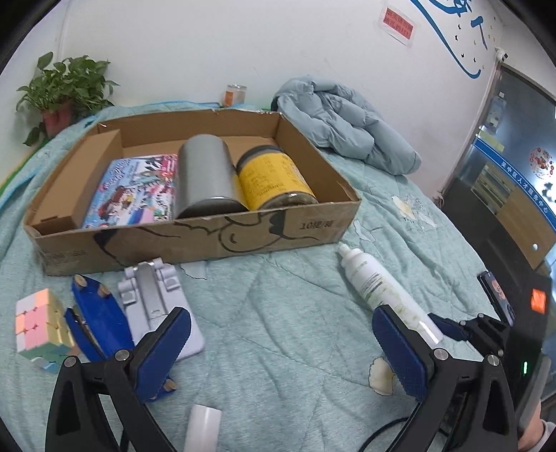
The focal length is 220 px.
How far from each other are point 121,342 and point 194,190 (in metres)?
0.17

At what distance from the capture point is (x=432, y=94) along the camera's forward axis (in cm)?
108.5

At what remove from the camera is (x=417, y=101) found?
1109mm

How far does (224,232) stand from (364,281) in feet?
0.54

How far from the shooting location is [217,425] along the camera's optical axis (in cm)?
10.8

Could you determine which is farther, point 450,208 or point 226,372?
point 450,208

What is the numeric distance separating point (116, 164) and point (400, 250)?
1.628 feet

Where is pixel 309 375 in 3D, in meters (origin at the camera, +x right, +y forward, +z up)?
(0.030, 0.170, -0.140)

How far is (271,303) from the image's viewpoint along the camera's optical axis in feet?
0.73

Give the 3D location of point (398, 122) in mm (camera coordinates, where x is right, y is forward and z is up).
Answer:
(816, 1216, 724)

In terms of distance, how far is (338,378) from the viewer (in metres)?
0.17

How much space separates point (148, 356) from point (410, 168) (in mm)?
695

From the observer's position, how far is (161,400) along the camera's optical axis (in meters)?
0.12

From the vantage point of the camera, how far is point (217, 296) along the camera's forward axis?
0.21 metres

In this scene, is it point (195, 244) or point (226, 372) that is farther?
point (195, 244)

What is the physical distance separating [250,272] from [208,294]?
0.06m

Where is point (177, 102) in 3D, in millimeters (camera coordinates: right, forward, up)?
(-393, 701, 495)

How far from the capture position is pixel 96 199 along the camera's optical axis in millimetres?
219

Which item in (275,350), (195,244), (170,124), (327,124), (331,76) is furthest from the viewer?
(331,76)

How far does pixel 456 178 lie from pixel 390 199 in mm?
2291

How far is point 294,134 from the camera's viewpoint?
432mm

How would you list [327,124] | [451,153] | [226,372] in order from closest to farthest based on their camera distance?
[226,372] < [327,124] < [451,153]

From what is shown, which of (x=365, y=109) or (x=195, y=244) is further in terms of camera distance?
(x=365, y=109)
